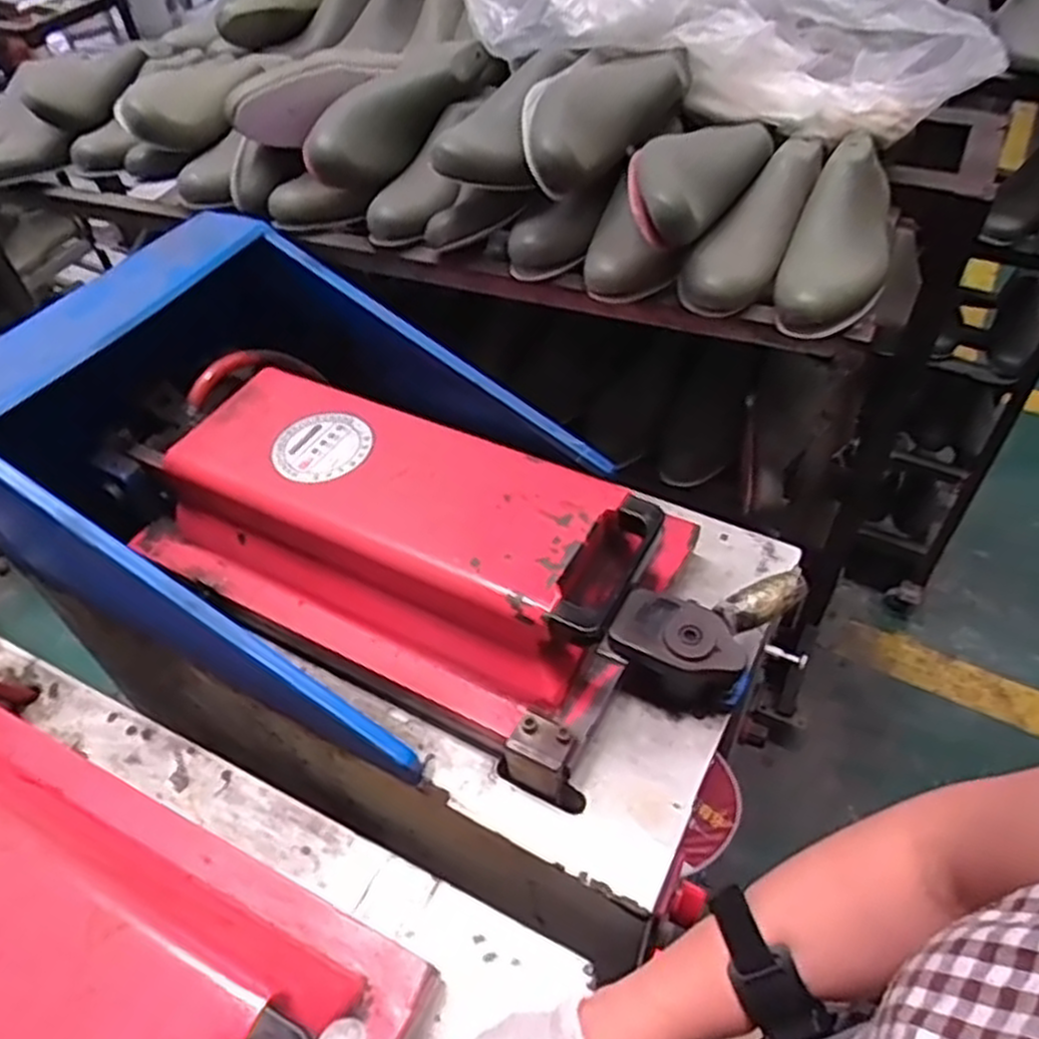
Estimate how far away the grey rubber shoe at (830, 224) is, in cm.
74.1
